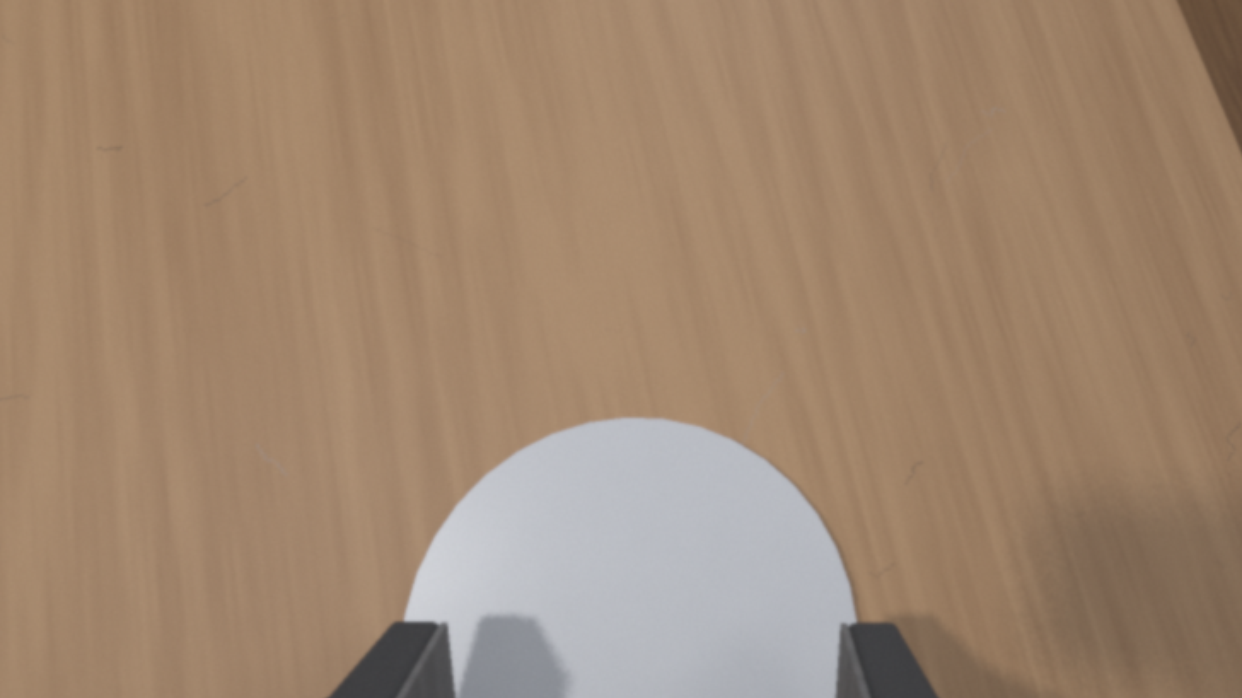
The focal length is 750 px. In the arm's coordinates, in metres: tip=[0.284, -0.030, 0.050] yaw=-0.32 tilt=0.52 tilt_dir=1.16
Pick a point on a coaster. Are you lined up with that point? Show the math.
Coaster: pixel (637, 625)
Going straight down, the gripper lands at: (648, 657)
Offset right in the image ≈ -0.002 m
Offset up in the image ≈ 0.007 m
Image right, in the arm's axes = (cos(yaw), sin(yaw)) = (cos(-0.32), sin(-0.32)) = (0.949, -0.315)
Image up, in the arm's axes = (-sin(yaw), cos(yaw)) = (0.315, 0.949)
Move = offset right × image right + offset up × image up = -0.002 × (0.949, -0.315) + 0.007 × (0.315, 0.949) = (0.000, 0.007) m
Goal = tip + move = (0.284, -0.030) + (0.000, 0.007) = (0.284, -0.023) m
Length of the move = √(0.000² + 0.007²) = 0.007 m
Lined up (within 0.02 m)? 0.007 < 0.02, so yes
